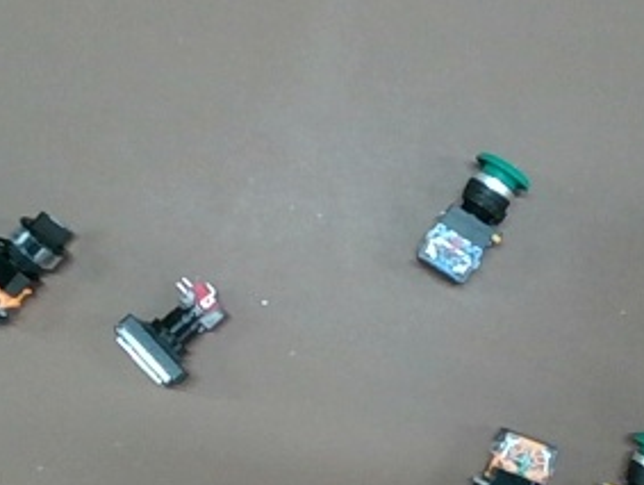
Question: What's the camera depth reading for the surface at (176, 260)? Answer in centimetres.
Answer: 57.6 centimetres

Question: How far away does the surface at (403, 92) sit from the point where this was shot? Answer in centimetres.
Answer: 58.1 centimetres

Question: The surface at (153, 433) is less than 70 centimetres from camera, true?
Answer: yes

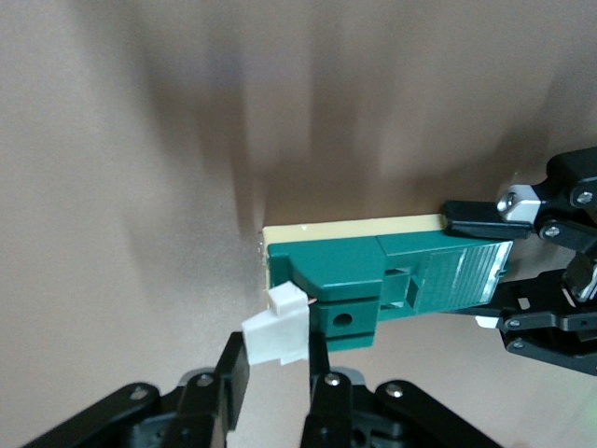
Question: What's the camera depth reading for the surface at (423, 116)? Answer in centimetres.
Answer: 16.2 centimetres

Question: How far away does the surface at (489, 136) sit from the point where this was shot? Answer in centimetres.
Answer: 17.3 centimetres

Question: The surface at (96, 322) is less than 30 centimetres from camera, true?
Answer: yes

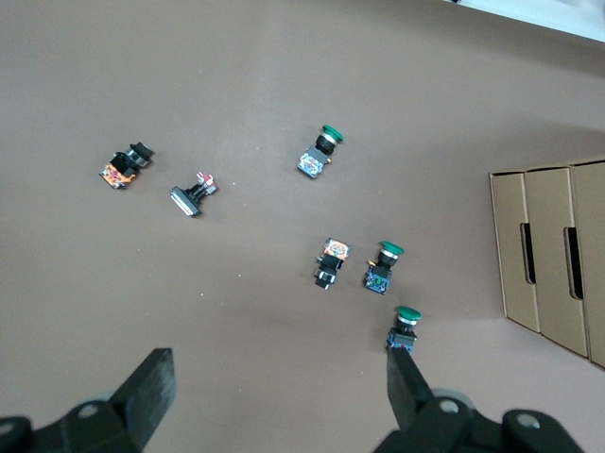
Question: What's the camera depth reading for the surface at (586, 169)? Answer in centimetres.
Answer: 39.7 centimetres

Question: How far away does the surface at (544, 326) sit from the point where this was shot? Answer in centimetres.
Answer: 50.9 centimetres

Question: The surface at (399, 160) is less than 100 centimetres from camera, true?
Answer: yes

